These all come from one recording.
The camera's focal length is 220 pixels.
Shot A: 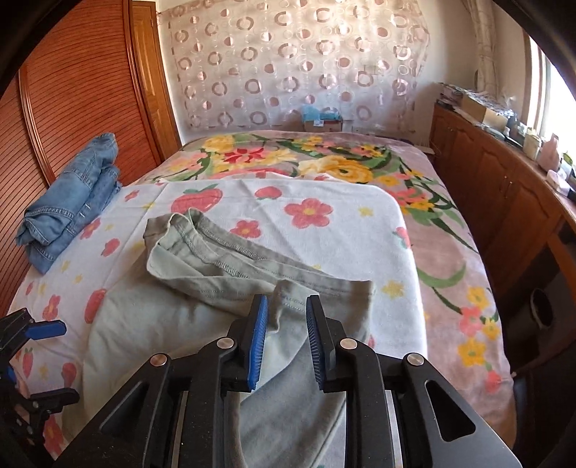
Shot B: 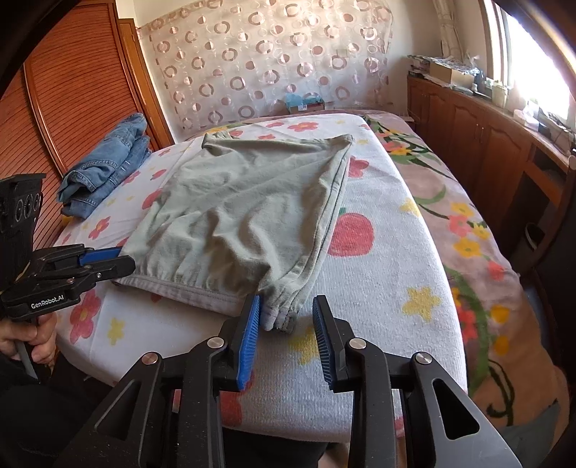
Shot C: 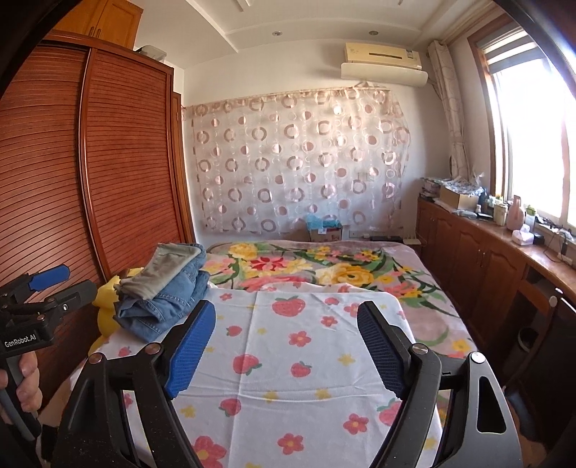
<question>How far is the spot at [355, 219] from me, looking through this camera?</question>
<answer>Close to 214.7cm.</answer>
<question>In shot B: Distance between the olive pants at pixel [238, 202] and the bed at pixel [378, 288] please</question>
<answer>It's about 15.2cm.</answer>
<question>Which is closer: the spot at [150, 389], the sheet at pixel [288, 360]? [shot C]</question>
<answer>Pretty sure it's the spot at [150, 389].</answer>
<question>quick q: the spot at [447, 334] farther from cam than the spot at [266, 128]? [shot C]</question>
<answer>No</answer>
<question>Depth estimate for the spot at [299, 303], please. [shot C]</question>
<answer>The camera is 52.2cm from the spot at [299, 303].</answer>
